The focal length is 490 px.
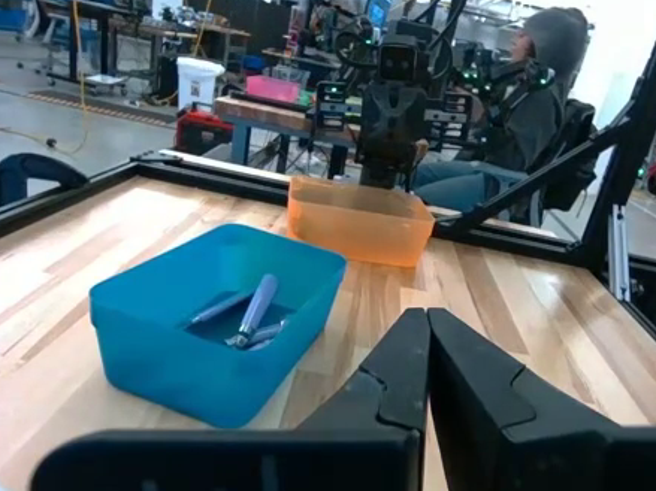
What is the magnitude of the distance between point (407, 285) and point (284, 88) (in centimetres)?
169.3

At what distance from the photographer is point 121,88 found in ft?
16.818

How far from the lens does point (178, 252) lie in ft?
1.389

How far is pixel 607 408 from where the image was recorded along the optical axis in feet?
1.320

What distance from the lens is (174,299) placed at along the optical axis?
42.5 cm

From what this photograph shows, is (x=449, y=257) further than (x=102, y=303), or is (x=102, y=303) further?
(x=449, y=257)

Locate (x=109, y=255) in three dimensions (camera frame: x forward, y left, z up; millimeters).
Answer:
(524, 222, -11)

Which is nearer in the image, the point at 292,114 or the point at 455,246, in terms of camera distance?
the point at 455,246

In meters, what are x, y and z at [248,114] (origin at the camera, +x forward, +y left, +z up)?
(1.775, 0.278, 0.471)

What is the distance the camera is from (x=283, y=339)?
1.099 ft

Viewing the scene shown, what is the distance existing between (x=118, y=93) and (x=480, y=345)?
571.8 cm

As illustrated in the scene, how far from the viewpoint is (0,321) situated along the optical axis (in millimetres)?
397

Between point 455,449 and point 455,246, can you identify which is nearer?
point 455,449

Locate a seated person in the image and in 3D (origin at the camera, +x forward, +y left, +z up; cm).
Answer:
(537, 120), at (174.5, -78.8, 47.4)

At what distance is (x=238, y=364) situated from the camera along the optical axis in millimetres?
301

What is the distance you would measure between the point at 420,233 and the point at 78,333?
374 mm

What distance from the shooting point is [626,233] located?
0.685 meters

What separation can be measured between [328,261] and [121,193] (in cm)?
39.0
